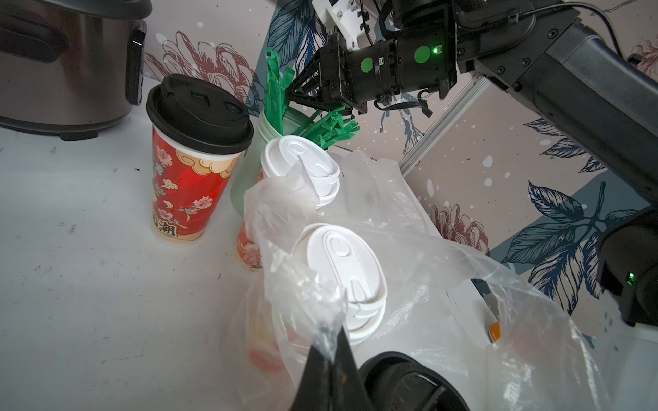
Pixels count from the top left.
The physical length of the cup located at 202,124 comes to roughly 159 millimetres.
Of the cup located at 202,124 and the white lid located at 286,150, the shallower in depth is the cup.
